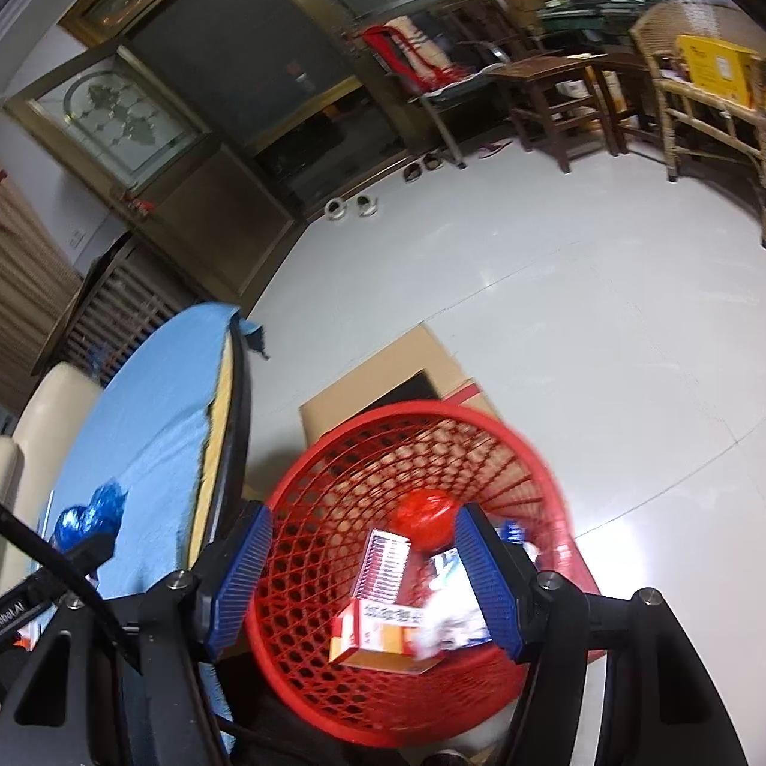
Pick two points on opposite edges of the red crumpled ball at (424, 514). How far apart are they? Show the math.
Actual size ≈ 5.9 cm
Endpoints: (416, 552), (430, 489)
Size in pixels = √((430 − 416)² + (552 − 489)²) = 65 px
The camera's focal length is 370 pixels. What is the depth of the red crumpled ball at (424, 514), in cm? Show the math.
Depth = focal length × actual size / size in pixels = 370 × 5.9 / 65 = 33.6 cm
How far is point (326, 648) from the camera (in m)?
0.265
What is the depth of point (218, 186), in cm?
181.1
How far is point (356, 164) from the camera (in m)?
2.309
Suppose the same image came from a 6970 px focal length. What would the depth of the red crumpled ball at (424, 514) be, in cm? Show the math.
Depth = focal length × actual size / size in pixels = 6970 × 5.9 / 65 = 632.7 cm
